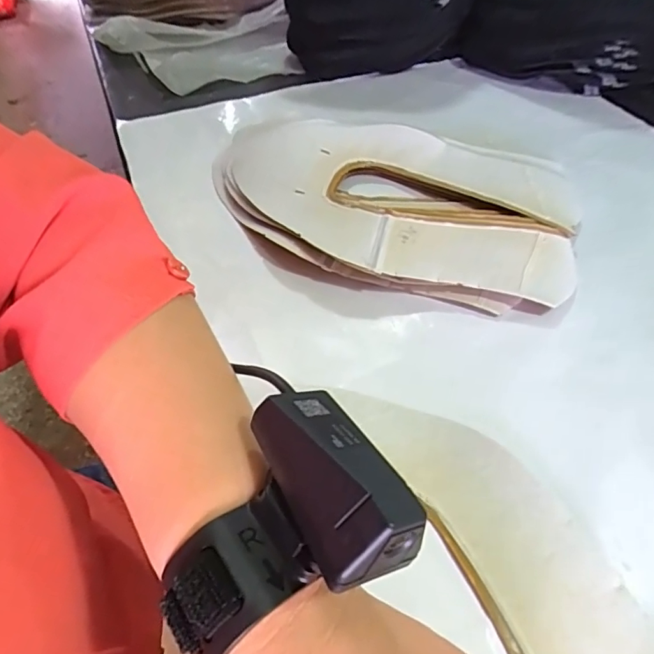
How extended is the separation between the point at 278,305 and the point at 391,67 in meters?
0.437

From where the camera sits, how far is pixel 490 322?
12.86 inches

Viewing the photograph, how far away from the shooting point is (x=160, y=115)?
516 mm

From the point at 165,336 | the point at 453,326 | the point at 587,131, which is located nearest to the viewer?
the point at 165,336

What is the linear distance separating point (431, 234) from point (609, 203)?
166 mm

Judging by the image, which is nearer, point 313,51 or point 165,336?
point 165,336

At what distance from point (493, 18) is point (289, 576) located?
2.034 ft

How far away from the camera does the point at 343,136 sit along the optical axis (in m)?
0.444

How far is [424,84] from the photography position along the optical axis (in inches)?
23.77

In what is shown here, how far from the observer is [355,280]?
0.347m

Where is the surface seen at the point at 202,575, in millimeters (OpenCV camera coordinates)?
(-39, 78, 149)

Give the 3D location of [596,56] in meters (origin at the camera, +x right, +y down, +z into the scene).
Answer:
(0.286, -0.287, 0.509)

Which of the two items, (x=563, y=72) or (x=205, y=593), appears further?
(x=563, y=72)

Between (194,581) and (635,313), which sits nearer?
(194,581)

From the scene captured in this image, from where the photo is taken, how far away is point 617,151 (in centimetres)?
46.7

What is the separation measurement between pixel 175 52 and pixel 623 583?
0.671 m

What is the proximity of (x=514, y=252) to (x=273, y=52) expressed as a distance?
1.562 ft

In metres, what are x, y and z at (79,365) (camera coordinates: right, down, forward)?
(-0.098, 0.015, 0.190)

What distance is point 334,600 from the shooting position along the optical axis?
164 mm

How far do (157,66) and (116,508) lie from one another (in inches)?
21.36

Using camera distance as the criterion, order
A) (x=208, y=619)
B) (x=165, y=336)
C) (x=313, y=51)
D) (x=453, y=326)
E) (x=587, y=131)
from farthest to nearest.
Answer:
1. (x=313, y=51)
2. (x=587, y=131)
3. (x=453, y=326)
4. (x=165, y=336)
5. (x=208, y=619)

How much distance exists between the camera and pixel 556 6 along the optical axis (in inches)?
19.62

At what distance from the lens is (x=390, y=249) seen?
1.141 feet
